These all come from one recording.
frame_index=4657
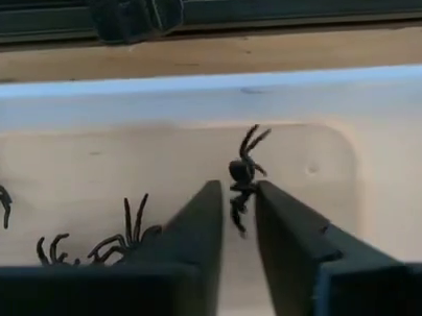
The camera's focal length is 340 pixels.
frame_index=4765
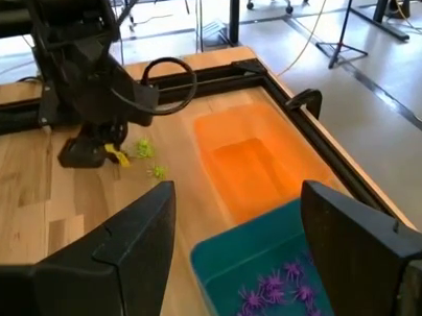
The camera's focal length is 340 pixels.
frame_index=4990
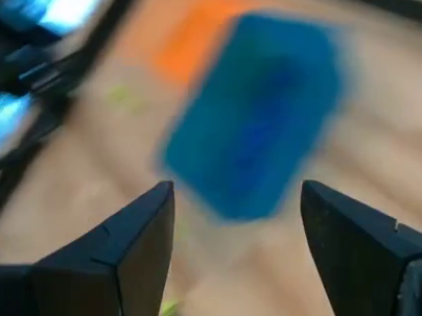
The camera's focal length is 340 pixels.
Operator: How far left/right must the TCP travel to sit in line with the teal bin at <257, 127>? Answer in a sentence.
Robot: The left/right gap between the gripper fingers and the teal bin at <257, 127> measures 38 mm to the right.
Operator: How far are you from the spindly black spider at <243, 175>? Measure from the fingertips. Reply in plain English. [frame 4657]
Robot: Straight-line range from the fingertips to the spindly black spider at <243, 175>: 7 mm.
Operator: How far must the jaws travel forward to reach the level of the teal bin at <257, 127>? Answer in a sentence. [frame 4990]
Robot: Counting only the direction the gripper points, the teal bin at <257, 127> is ahead of the jaw tips by 243 mm.
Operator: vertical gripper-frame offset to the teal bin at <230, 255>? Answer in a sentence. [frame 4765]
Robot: From the hand camera's perspective, the teal bin at <230, 255> is offset from the gripper centerline by 204 mm down.
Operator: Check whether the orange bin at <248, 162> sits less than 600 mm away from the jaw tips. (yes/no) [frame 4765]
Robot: yes
